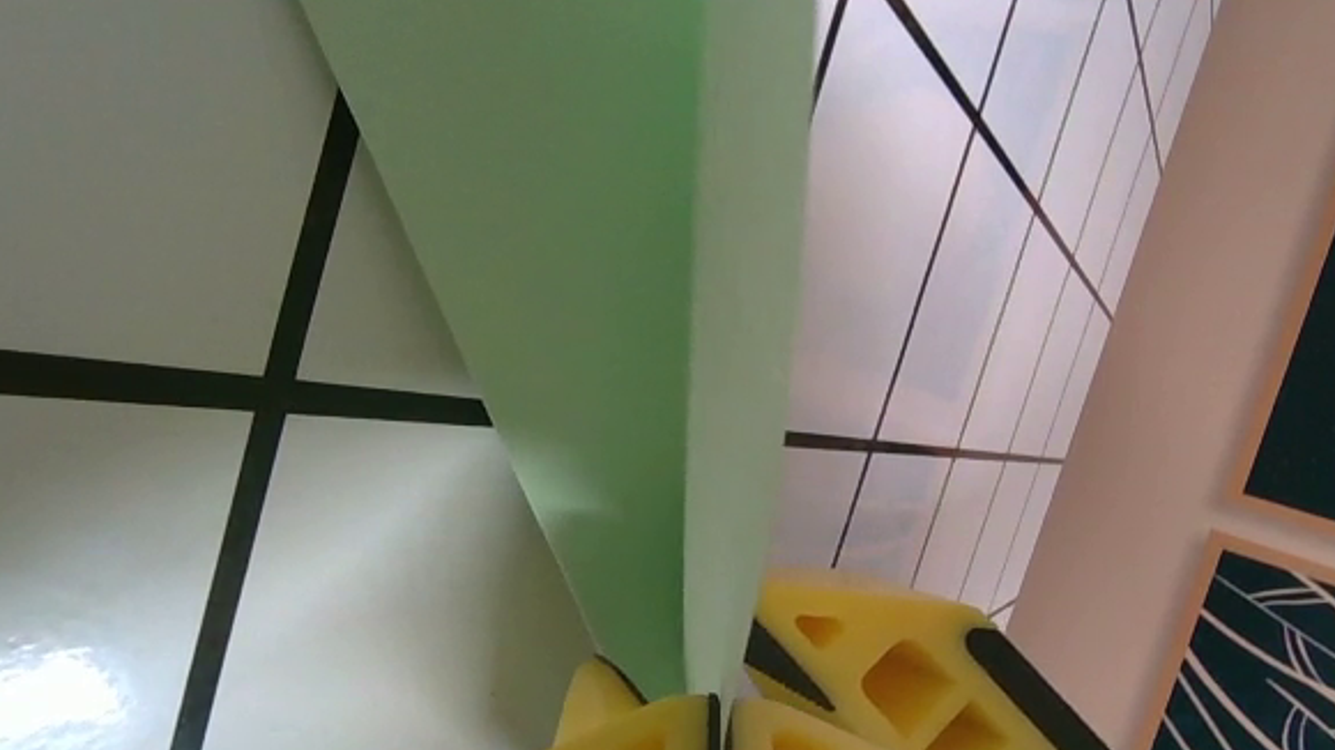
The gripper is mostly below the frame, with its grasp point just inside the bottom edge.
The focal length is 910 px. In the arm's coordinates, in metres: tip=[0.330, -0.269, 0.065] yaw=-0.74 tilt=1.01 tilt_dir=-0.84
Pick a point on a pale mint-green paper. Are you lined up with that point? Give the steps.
Pale mint-green paper: at (565, 40)
Where the gripper would land if lowered straight down: (367, 558)
Gap right in the image ≈ 0.043 m
Gap up in the image ≈ 0.058 m
Image right, in the arm's axes = (cos(yaw), sin(yaw)) = (cos(-0.74), sin(-0.74)) = (0.738, -0.674)
Image up, in the arm's axes = (-sin(yaw), cos(yaw)) = (0.674, 0.738)
Move = gap right * image right + gap up * image up = 0.043 * (0.738, -0.674) + 0.058 * (0.674, 0.738) = (0.071, 0.014) m
New position = tip + move = (0.330, -0.269) + (0.071, 0.014) = (0.401, -0.255) m
Length of the move = sqrt(0.071^2 + 0.014^2) = 0.072 m
Lined up (within 0.02 m)? 0.072 >= 0.02, so no
